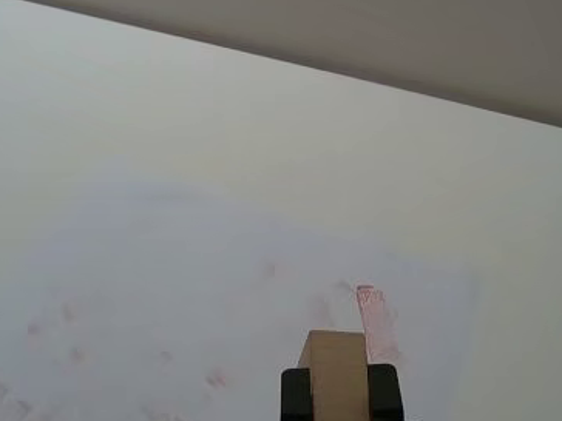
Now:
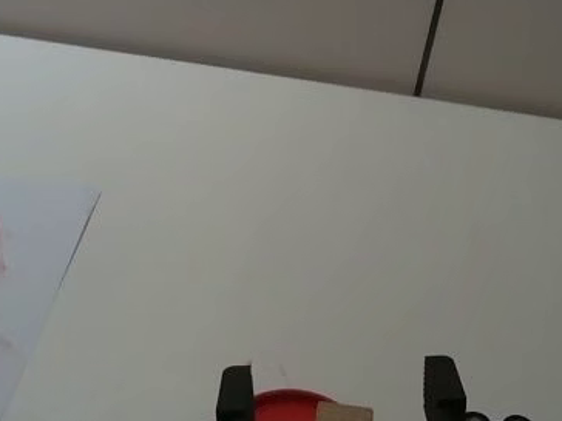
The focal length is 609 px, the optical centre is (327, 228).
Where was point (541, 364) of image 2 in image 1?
out of view
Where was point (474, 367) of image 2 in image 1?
out of view
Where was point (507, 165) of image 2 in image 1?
out of view
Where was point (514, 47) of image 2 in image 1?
out of view
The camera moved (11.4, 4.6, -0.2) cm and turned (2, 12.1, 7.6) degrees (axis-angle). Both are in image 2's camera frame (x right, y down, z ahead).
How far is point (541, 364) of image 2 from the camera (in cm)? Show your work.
Match in image 1: out of view, so can't triangulate
Depth ~ 29.0 cm
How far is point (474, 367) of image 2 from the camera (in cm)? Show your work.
Match in image 1: out of view, so can't triangulate
Depth ~ 28.7 cm
